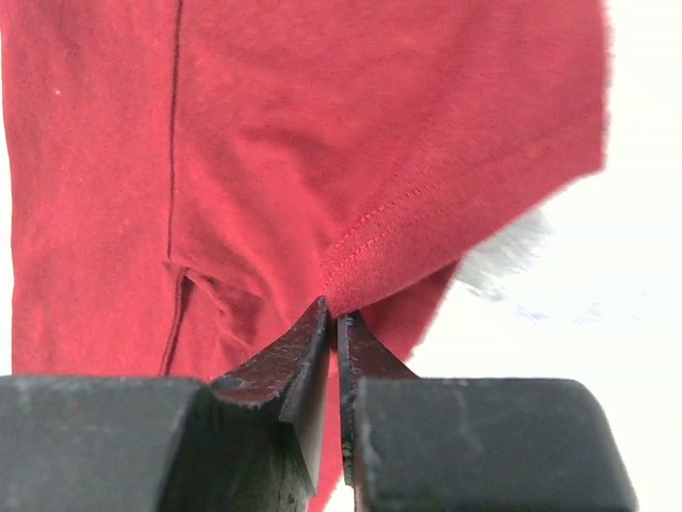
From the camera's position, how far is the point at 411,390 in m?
0.034

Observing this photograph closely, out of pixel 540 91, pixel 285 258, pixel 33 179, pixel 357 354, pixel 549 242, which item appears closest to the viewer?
pixel 357 354

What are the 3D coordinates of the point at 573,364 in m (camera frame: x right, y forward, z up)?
(0.095, 0.177, -0.047)

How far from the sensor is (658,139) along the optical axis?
0.454 feet

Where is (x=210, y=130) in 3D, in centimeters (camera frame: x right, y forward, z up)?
(-6.1, 18.3, 5.4)

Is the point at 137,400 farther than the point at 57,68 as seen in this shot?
No

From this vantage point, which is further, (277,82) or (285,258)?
(285,258)

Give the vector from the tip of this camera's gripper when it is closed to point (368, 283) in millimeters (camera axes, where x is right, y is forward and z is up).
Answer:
(12, 12, 7)

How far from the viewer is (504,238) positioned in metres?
0.167

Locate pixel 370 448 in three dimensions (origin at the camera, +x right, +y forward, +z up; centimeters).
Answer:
(0.2, 3.1, -1.4)

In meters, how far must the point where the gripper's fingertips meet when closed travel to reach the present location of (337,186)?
0.053

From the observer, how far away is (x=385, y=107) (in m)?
0.160

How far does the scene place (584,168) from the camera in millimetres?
148

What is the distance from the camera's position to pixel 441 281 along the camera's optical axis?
0.596 feet

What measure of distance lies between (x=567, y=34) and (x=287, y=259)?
0.448 feet

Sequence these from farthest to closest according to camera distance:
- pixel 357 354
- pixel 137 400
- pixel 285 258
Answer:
pixel 285 258
pixel 357 354
pixel 137 400

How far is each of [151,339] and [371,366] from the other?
0.205 m

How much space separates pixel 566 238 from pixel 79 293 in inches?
10.52

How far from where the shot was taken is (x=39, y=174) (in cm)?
22.7

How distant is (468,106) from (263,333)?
5.65 inches

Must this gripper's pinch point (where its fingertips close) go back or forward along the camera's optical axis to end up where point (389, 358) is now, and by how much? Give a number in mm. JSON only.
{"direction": "back", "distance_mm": 60}

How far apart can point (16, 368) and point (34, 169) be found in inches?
7.18

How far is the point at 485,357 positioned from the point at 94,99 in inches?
8.62

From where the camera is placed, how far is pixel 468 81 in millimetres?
147

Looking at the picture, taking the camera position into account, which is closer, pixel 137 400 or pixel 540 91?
pixel 137 400

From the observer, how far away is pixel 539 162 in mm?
149

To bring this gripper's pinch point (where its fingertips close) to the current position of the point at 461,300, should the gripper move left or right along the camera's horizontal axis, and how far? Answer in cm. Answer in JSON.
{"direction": "right", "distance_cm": 5.4}
